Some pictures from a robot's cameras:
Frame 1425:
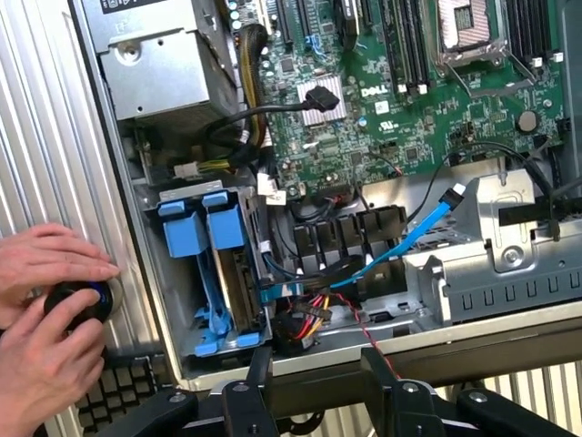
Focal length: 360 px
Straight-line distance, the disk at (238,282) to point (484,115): 31.0 cm.
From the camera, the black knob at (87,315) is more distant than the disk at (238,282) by 11.7 cm.
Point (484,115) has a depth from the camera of 37.3 cm.
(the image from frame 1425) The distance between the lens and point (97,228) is 41.6 cm.
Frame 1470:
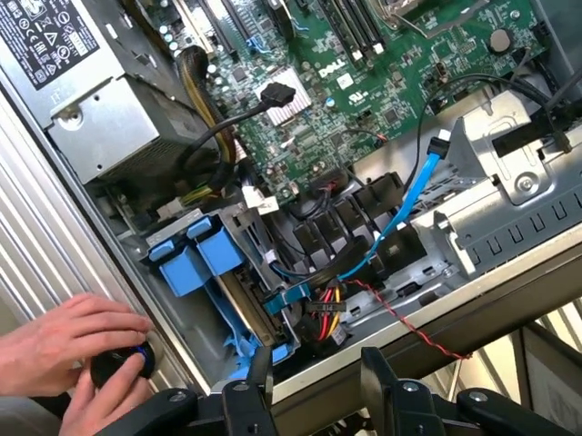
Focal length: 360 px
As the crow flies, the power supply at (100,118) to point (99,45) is 4.4 cm.
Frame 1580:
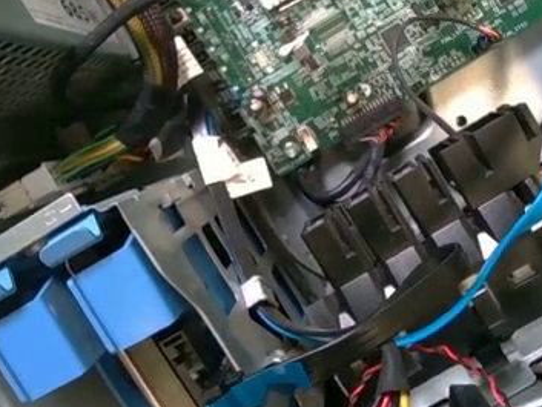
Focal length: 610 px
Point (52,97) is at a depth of 25.1 cm.
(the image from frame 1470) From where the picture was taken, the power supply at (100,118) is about 22.8 cm away.
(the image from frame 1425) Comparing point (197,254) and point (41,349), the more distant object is point (41,349).
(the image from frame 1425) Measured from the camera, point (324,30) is 36.3 cm away.
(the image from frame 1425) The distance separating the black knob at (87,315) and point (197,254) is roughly 19.2 cm.
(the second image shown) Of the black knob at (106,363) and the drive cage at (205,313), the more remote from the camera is the black knob.
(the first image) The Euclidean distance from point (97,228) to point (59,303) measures 9.8 cm.
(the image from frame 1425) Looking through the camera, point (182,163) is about 32.0 cm away.
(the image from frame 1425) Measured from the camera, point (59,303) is 35.0 cm away.
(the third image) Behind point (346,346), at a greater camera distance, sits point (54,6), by 3.6 cm.
